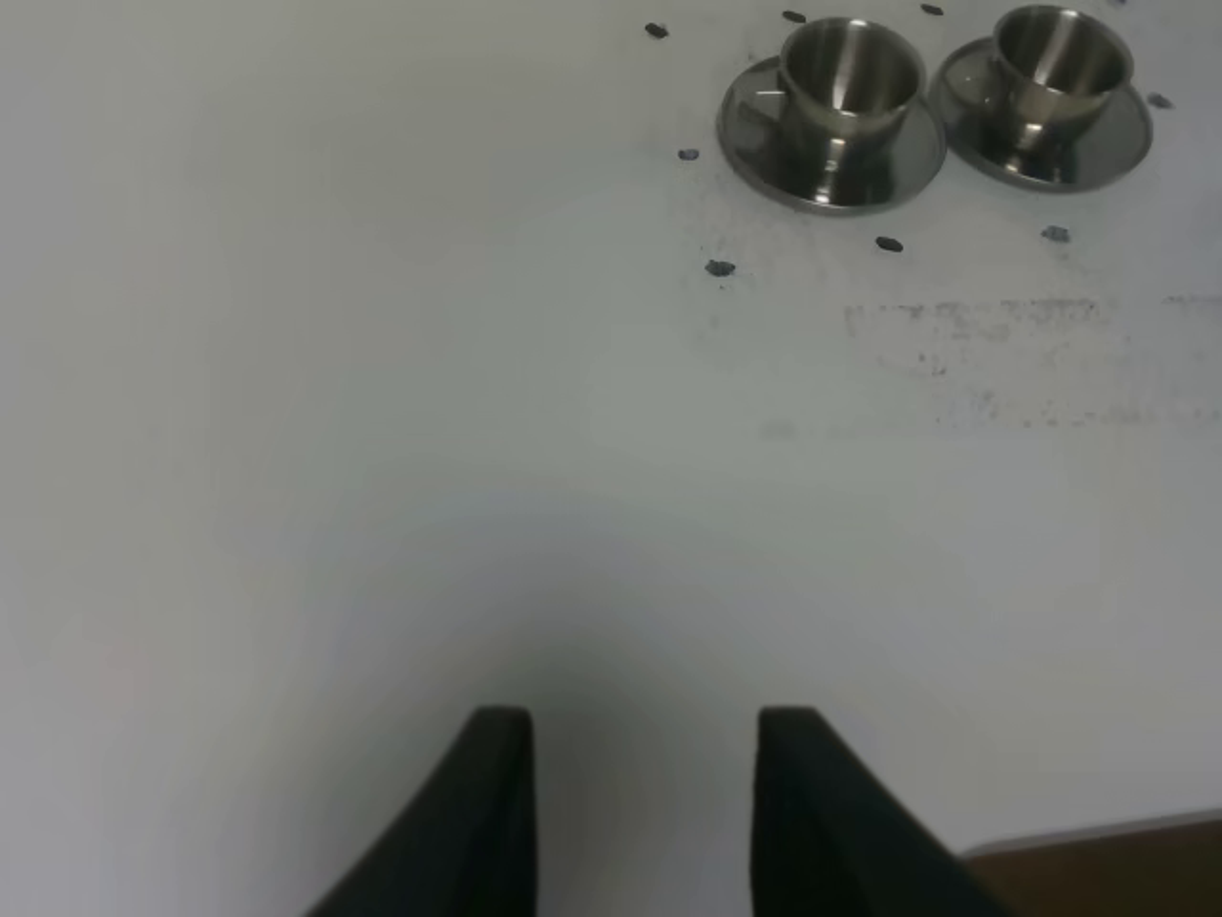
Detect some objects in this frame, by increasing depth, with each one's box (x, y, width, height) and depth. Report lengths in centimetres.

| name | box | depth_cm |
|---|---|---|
| stainless steel saucer | [718, 57, 229, 157] | 48.9 |
| stainless steel cup | [779, 17, 145, 153] | 48.9 |
| stainless steel cup | [989, 6, 143, 147] | 49.6 |
| stainless steel saucer | [932, 38, 221, 155] | 51.3 |

